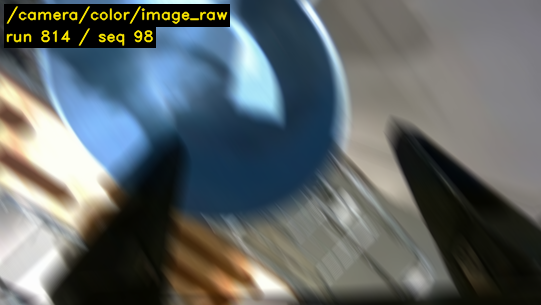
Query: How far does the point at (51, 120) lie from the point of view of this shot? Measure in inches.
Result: Roughly 5.0 inches
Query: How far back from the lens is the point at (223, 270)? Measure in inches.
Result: Roughly 6.4 inches
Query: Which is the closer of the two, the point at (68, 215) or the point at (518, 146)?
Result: The point at (68, 215)
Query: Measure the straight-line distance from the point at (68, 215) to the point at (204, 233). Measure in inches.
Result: Roughly 2.7 inches
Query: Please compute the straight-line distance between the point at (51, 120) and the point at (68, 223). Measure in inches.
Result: Roughly 2.0 inches
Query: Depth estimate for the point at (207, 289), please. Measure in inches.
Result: Roughly 6.4 inches
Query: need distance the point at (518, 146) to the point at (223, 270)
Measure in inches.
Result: Roughly 9.2 inches
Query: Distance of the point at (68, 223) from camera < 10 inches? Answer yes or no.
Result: Yes
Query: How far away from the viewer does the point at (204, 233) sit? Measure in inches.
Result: Roughly 6.1 inches
